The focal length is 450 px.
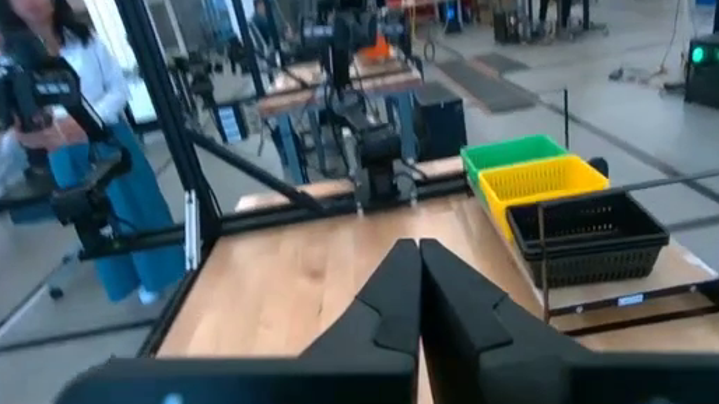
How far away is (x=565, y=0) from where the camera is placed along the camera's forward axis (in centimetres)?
488.4

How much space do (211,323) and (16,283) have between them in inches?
119.83

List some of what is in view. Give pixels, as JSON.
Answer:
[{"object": "person", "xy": [102, 77]}]

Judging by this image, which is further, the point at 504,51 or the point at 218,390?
the point at 504,51

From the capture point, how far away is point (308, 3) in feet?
2.51

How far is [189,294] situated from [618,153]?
9.011 feet

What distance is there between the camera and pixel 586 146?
2.88m

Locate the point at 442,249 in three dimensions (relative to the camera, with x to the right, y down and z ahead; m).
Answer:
(0.018, 0.010, 0.096)

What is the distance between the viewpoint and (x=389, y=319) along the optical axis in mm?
66

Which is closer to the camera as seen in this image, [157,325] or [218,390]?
[218,390]

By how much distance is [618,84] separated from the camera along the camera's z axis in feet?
12.44

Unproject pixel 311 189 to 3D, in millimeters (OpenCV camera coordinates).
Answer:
(-110, -30, 1056)

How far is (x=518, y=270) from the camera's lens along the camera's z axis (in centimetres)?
64.8

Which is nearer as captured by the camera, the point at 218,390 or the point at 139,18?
the point at 218,390

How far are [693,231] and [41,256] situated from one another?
4.00 meters

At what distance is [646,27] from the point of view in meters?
4.63

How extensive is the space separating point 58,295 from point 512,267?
2.91 meters

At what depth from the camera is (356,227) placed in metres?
0.88
